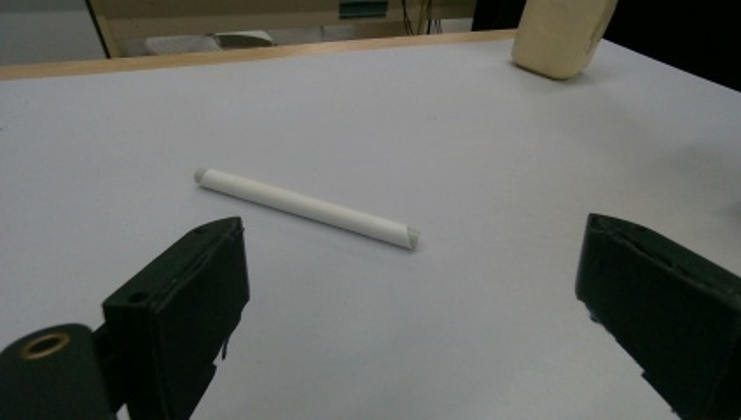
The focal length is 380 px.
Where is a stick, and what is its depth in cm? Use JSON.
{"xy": [306, 209], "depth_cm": 22.8}
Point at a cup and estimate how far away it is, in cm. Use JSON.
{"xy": [560, 34], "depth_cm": 41.0}
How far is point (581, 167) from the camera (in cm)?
30.5
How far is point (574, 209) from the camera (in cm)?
26.3
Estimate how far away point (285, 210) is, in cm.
23.4
